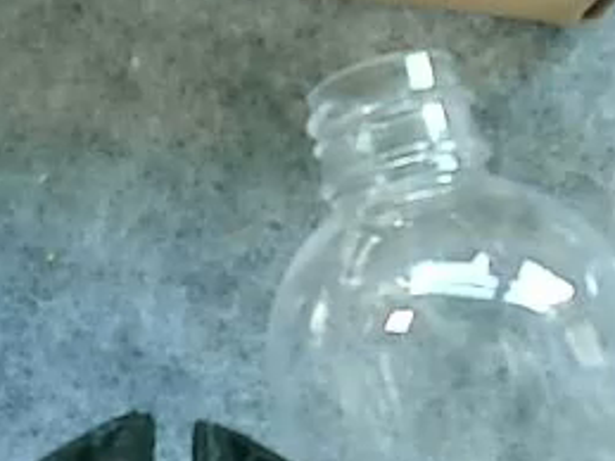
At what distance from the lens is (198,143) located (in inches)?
5.64

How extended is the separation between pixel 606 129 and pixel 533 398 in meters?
0.038

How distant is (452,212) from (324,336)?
24 mm

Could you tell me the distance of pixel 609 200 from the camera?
148mm

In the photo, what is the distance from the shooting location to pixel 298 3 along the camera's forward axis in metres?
0.148

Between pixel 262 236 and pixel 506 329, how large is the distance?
0.035 metres

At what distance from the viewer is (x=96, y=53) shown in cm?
14.4

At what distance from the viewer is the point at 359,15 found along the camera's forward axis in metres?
0.149

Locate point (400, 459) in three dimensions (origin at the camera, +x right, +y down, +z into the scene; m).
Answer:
(0.012, 0.030, 0.139)

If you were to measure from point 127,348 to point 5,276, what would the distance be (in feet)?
0.060

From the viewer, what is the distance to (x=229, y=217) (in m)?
0.142

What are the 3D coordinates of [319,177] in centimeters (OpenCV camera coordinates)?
(0.2, -0.7, 14.5)

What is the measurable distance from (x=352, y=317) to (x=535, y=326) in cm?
2.4

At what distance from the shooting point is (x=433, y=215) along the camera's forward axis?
0.145m

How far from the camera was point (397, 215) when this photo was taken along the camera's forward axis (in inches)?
5.68

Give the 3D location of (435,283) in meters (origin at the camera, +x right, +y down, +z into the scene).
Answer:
(0.017, 0.007, 0.143)

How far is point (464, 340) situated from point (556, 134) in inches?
1.24

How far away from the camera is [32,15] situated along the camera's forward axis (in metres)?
0.144
